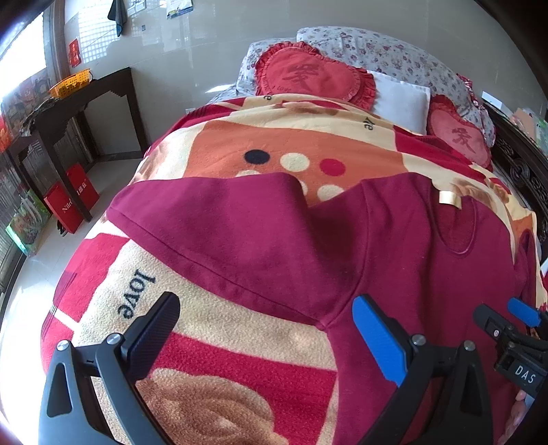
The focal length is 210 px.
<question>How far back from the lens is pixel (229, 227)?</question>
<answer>21.2 centimetres</answer>
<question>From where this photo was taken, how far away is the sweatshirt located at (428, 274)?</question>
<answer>17.5 centimetres</answer>
